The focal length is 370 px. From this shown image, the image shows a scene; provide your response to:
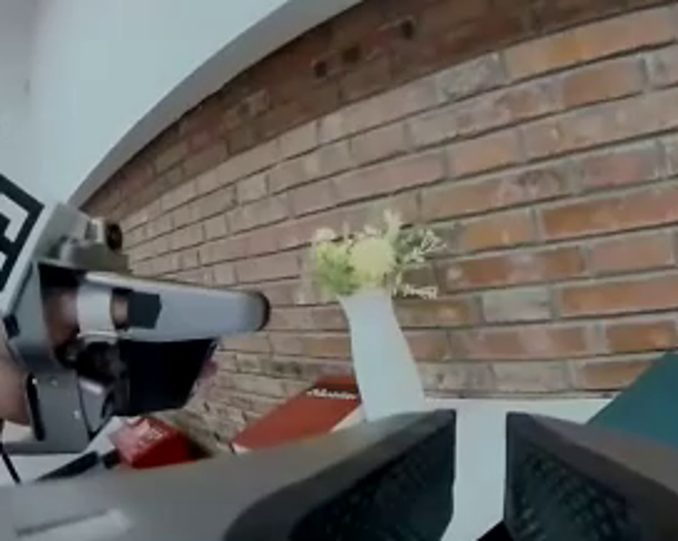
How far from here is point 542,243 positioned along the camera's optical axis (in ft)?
1.526

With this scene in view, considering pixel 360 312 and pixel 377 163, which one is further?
pixel 377 163

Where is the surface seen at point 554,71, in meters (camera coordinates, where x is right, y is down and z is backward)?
(0.271, -0.272, -0.401)

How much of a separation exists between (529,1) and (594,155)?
0.245m

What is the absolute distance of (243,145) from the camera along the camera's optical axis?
2.855ft

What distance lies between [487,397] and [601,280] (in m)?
0.282

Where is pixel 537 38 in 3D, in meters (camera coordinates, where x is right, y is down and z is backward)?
(0.248, -0.321, -0.404)

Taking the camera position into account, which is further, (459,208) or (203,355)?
(459,208)

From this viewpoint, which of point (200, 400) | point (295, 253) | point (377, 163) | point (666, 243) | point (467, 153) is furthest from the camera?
point (200, 400)

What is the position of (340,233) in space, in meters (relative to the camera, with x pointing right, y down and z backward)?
(0.001, -0.069, -0.717)

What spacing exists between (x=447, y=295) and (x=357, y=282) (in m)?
0.164

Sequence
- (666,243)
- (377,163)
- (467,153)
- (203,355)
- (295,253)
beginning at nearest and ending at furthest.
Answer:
(203,355) → (666,243) → (467,153) → (377,163) → (295,253)

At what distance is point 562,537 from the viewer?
7.5 cm

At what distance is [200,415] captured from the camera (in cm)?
137.9

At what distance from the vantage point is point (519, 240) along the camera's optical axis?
487 millimetres

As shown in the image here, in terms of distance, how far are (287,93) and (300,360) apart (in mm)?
570

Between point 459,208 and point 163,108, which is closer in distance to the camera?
point 459,208

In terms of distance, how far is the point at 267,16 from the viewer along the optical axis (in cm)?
54.8

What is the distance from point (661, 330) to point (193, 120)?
1142 millimetres

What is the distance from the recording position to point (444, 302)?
59.6 cm

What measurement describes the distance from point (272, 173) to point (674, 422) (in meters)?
0.807

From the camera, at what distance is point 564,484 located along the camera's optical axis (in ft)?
0.245

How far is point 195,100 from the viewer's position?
2.864 ft
